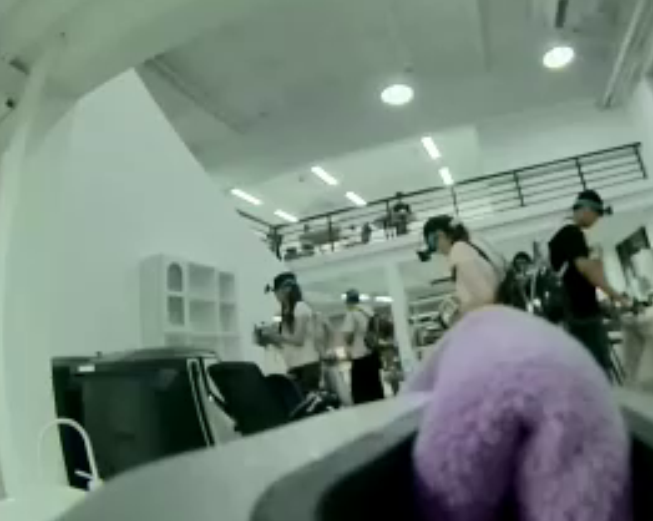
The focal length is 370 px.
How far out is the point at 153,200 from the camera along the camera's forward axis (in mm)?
3538

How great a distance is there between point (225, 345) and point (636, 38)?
6765 millimetres

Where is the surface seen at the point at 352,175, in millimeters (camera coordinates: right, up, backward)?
(498, 1793, -8142)

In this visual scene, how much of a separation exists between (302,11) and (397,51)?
1723 mm

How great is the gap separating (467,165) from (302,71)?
142.50 inches

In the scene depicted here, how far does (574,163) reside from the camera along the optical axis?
18.374 feet

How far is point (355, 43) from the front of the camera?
5762 millimetres

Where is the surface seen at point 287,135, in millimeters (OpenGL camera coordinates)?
(-876, 2481, -7839)

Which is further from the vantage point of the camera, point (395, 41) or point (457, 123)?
point (457, 123)

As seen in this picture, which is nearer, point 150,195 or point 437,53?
point 150,195

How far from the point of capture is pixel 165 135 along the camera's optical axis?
3.810m

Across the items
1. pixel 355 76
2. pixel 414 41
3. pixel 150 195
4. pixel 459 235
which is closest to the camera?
pixel 459 235

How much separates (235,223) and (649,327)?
4183 millimetres

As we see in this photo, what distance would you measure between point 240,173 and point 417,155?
3.795 metres

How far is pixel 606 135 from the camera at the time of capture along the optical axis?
534.6 cm

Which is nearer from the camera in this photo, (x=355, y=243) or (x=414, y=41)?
(x=414, y=41)

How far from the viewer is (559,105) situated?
5.781 metres

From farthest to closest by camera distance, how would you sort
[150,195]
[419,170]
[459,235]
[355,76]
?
[419,170] > [355,76] > [150,195] > [459,235]

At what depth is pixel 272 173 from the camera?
26.675 feet

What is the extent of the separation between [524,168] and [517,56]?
213.8 cm

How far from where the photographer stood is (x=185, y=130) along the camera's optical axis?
26.270 ft

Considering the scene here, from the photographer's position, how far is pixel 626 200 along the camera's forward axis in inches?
195.45

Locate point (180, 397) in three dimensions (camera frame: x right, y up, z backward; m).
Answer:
(-0.704, -0.631, -1.881)
